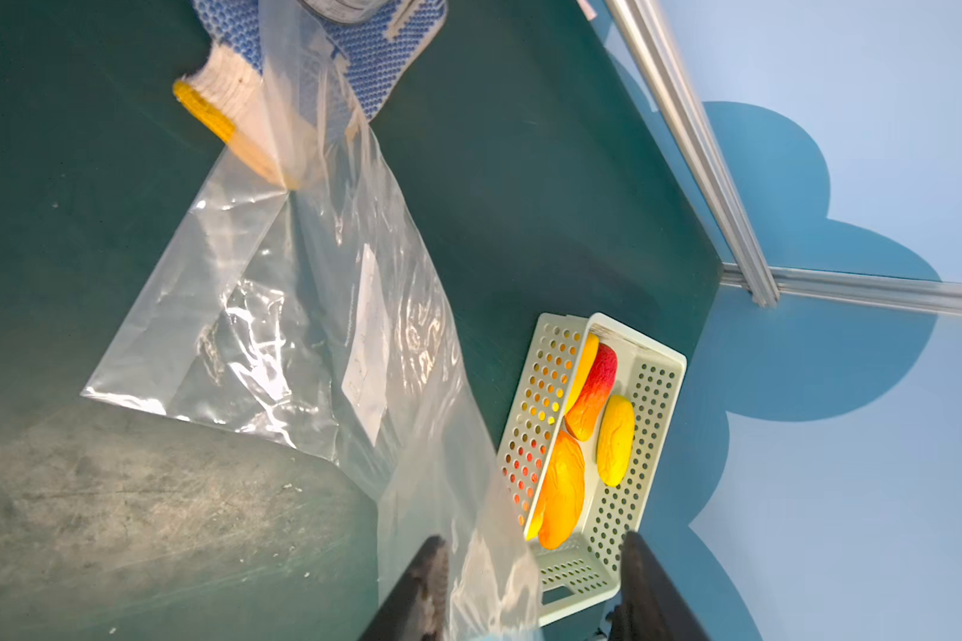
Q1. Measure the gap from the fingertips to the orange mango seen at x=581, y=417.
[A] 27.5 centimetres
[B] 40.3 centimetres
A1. [B]

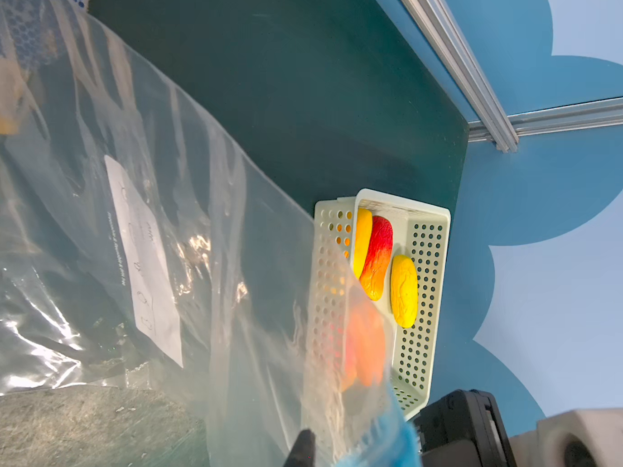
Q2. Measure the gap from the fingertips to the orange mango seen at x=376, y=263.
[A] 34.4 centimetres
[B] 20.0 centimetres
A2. [A]

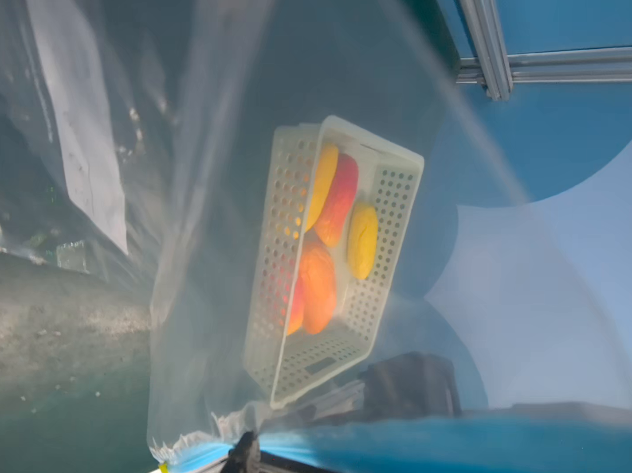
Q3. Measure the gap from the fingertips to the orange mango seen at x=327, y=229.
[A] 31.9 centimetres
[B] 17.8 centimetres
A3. [A]

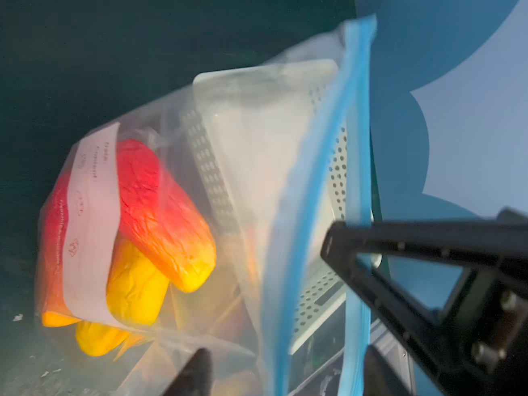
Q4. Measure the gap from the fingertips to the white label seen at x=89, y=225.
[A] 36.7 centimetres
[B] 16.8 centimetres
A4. [B]

